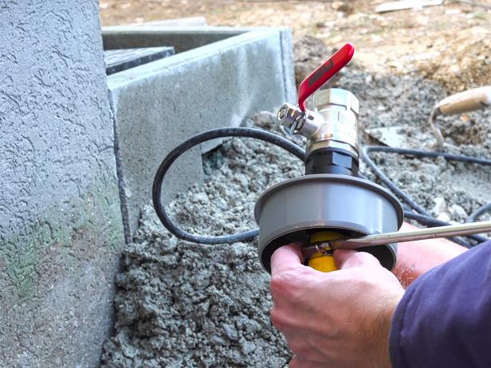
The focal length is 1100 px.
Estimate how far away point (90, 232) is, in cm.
117.0
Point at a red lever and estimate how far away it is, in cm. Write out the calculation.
Location: (324, 73)
Endpoints: (299, 108), (352, 45)
Span in the image = sqrt((352 - 299)^2 + (108 - 45)^2) = 82 px
Actual span: about 7.2 cm
Distance from the camera = focal length * actual span / span in the image = 1100 * 7.2 / 82 = 96.6 cm
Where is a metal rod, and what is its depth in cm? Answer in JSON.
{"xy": [413, 235], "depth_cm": 87.8}
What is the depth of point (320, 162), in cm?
95.8
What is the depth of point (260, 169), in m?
1.46
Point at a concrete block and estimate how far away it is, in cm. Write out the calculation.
Location: (189, 99)
Endpoints: (119, 161), (286, 29)
Span in the image = sqrt((286 - 119)^2 + (161 - 29)^2) = 213 px
Actual span: about 27.9 cm
Distance from the camera = focal length * actual span / span in the image = 1100 * 27.9 / 213 = 144.1 cm
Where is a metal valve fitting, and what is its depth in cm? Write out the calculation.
Location: (327, 131)
Endpoints: (313, 95), (343, 174)
Span in the image = sqrt((343 - 313)^2 + (174 - 95)^2) = 85 px
Actual span: about 7.4 cm
Distance from the camera = focal length * actual span / span in the image = 1100 * 7.4 / 85 = 95.8 cm
